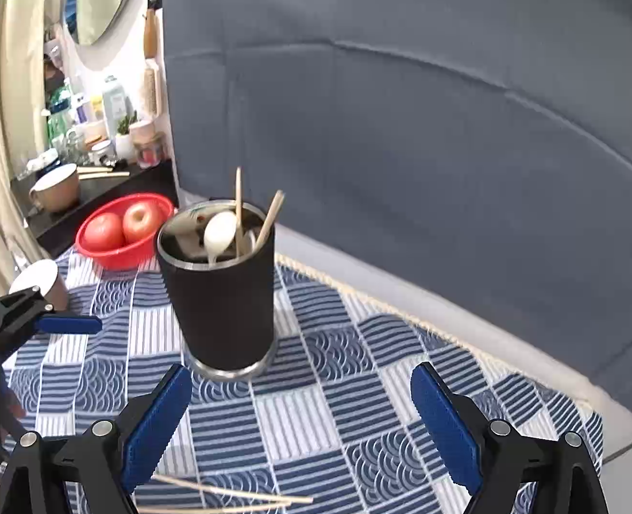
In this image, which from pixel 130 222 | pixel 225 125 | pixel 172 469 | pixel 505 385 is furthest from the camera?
pixel 225 125

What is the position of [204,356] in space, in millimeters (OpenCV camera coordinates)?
(-117, 103, 284)

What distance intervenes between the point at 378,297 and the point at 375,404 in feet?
0.55

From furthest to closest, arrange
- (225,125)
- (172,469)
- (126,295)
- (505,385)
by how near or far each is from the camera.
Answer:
1. (225,125)
2. (126,295)
3. (505,385)
4. (172,469)

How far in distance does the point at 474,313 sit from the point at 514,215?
0.553ft

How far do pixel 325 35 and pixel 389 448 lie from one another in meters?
0.48

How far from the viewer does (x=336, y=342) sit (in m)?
0.36

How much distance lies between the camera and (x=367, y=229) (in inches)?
17.00

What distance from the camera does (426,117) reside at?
301 millimetres

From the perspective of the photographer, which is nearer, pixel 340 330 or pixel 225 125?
pixel 340 330

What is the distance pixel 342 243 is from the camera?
47.3 cm

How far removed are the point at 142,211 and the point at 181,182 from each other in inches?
9.09

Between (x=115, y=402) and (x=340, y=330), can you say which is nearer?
(x=115, y=402)

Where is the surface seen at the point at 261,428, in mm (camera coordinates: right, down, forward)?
(-54, 174, 262)

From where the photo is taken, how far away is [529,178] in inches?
10.48

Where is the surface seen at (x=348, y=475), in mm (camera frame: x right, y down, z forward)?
(35, 211, 231)

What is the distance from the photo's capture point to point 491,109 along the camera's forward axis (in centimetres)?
25.4

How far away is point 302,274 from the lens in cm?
44.3

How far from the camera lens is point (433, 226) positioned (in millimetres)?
370

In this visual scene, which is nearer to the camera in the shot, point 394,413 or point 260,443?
point 260,443

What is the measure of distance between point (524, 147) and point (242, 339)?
0.36m

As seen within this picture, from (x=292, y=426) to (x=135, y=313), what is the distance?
0.26m

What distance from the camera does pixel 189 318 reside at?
0.800 ft
